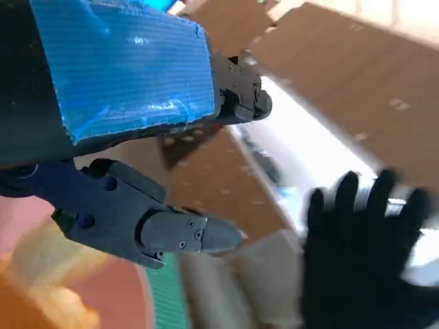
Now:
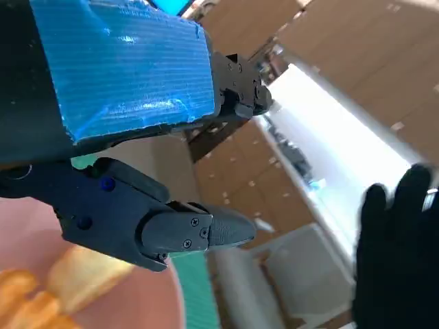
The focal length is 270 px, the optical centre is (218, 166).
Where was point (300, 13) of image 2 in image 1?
[271, 28]
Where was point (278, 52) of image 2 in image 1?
[250, 63]
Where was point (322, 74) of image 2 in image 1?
[293, 86]
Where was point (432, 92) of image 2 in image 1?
[389, 106]
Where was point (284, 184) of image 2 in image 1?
[256, 192]
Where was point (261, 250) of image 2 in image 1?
[234, 257]
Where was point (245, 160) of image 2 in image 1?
[219, 168]
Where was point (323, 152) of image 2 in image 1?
[293, 160]
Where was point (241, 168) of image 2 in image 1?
[215, 176]
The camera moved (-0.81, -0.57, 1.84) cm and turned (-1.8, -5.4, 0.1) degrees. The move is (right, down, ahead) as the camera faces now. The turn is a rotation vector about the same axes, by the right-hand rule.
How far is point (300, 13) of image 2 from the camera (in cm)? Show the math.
In image 1: (271, 28)
Lens distortion: small
With the camera's turn undone = (271, 28) rotated by (1.8, 5.4, -0.1) degrees = (299, 14)
Shift in x = 299 − 300 = -1 px, too small to triangulate
Depth by eye ≈ 333.2 cm
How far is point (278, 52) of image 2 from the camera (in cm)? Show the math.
In image 1: (250, 63)
Lens distortion: small
With the camera's turn undone = (250, 63) rotated by (1.8, 5.4, -0.1) degrees = (277, 51)
Shift in x = 277 − 278 = -1 px, too small to triangulate
Depth by eye ≈ 322.2 cm
